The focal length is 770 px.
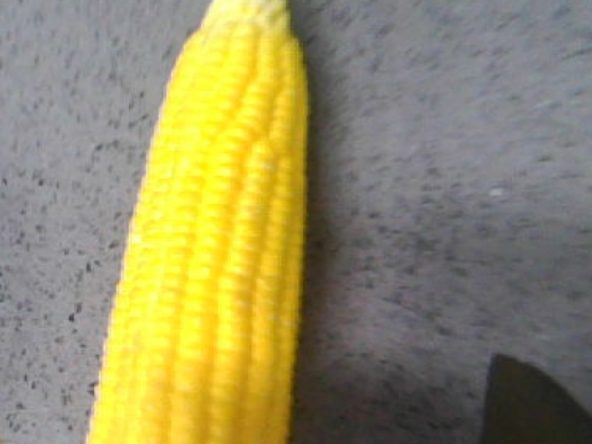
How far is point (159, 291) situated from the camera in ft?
0.620

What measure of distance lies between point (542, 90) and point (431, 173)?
0.042 metres

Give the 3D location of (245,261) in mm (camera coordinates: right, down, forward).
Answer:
(-12, 10, 191)

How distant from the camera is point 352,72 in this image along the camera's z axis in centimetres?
25.1

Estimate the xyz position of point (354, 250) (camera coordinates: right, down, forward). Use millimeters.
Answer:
(17, 9, 234)

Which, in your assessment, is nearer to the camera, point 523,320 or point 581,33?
point 523,320

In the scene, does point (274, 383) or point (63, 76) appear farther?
point (63, 76)

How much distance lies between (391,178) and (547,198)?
0.147 feet

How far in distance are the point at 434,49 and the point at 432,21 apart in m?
0.010

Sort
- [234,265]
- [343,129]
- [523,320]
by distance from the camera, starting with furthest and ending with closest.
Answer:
[343,129]
[523,320]
[234,265]

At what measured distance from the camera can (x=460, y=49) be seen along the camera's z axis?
0.820ft

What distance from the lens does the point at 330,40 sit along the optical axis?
255 mm

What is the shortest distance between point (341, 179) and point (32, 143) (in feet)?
0.341

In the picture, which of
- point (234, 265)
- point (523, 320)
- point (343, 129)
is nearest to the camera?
point (234, 265)

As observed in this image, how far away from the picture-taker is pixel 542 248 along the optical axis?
230 mm

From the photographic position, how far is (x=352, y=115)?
9.72 inches

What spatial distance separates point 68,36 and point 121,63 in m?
0.023

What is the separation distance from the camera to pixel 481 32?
0.824 feet

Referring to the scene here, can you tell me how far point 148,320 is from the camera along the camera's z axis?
0.187 meters

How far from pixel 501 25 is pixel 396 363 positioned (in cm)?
11.1

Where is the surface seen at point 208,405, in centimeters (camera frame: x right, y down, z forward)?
(-2.1, 4.3, 18.1)

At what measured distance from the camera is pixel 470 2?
0.835 feet
